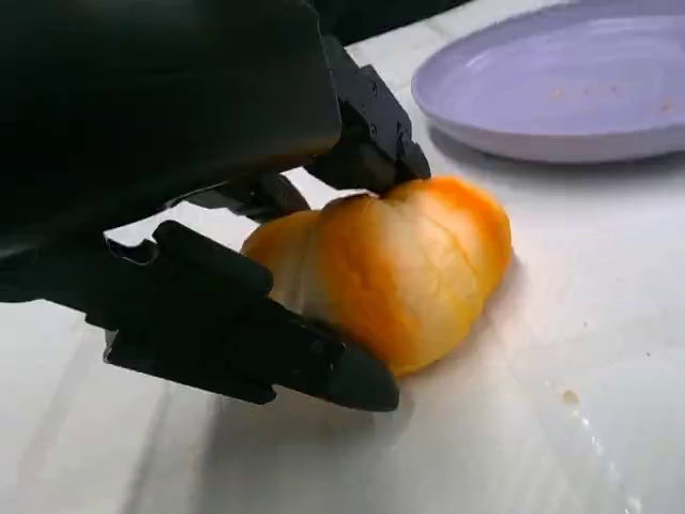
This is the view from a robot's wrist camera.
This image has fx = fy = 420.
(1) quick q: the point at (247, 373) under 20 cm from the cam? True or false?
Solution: True
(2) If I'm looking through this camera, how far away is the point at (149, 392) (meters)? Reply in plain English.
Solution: In this image, the depth of the point at (149, 392) is roughly 0.168 m.
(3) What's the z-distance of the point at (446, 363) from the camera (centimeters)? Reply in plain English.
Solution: Along the camera's viewing axis, the point at (446, 363) is 14.1 cm out.
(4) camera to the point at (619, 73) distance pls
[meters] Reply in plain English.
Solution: The point at (619, 73) is at a depth of 0.249 m.
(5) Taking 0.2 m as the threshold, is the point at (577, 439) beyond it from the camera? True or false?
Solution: False
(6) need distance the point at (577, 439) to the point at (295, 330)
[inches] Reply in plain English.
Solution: As the crow flies, the point at (577, 439) to the point at (295, 330) is 3.2 in.
